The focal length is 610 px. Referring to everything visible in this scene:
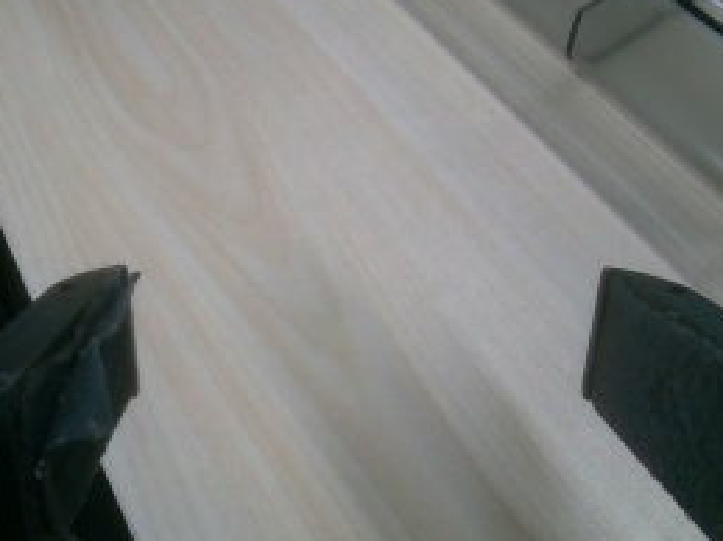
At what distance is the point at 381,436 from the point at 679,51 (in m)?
0.130

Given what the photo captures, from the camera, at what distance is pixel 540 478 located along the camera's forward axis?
0.439 ft

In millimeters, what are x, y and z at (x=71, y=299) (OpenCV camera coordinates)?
(-40, 4, 81)

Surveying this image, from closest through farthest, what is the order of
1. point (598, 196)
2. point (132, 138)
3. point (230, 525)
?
point (230, 525) < point (598, 196) < point (132, 138)

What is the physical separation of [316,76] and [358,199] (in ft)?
0.146

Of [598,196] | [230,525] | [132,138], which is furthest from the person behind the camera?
[132,138]

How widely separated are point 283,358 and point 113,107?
0.100 meters

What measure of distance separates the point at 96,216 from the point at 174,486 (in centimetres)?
7.9

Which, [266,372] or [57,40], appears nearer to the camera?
[266,372]

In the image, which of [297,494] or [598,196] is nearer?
[297,494]

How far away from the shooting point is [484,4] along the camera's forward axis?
184 mm

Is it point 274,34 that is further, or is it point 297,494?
point 274,34

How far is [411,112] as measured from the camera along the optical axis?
0.172 meters

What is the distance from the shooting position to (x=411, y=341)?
147 millimetres

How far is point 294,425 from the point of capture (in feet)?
0.465

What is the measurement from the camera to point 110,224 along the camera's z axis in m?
0.167

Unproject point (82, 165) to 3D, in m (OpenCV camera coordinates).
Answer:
(-0.084, -0.032, 0.175)

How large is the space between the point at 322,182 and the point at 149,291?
55 mm

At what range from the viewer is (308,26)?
0.188 metres

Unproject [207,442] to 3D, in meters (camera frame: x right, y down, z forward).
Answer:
(-0.036, 0.041, 0.142)

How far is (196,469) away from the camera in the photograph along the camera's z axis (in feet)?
0.458

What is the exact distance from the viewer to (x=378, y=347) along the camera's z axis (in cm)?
14.7

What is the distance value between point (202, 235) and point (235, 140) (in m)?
0.031
